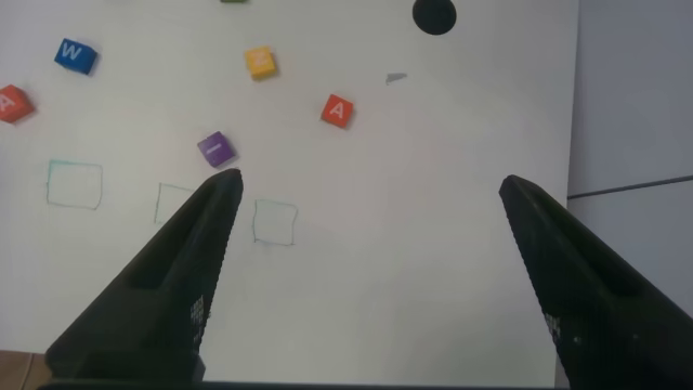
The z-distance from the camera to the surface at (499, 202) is 17.4 inches.
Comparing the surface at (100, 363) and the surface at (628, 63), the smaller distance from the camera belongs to the surface at (100, 363).
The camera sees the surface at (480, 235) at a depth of 17.1 inches.
